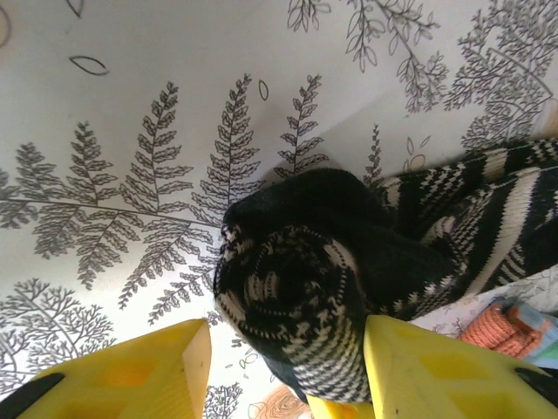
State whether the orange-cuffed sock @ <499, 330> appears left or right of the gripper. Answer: Right
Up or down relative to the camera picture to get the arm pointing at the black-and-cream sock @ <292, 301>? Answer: Up
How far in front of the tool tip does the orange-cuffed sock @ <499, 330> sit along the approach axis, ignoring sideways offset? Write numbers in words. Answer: Three inches
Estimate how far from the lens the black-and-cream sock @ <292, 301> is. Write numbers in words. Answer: Three inches
